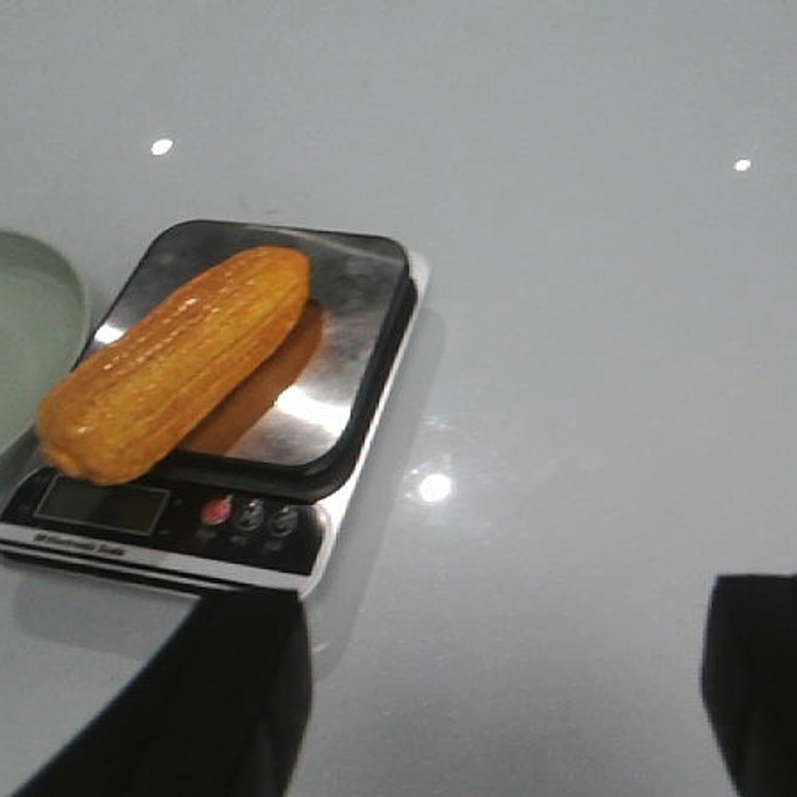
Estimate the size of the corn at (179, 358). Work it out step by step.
Physical size ≈ 13.5 cm
Opposite edges: (56, 467), (301, 253)
Apparent size = √((301 - 56)² + (467 - 253)²) = 325 px
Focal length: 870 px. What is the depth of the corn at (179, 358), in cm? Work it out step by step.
Distance = focal length · physical size / apparent size = 870 · 13.5 / 325 = 36.1 cm
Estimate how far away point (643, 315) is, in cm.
44.1
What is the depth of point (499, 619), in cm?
34.9
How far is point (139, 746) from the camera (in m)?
0.083
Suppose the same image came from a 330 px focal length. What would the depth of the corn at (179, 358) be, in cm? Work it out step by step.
Distance = focal length · physical size / apparent size = 330 · 13.5 / 325 = 13.7 cm
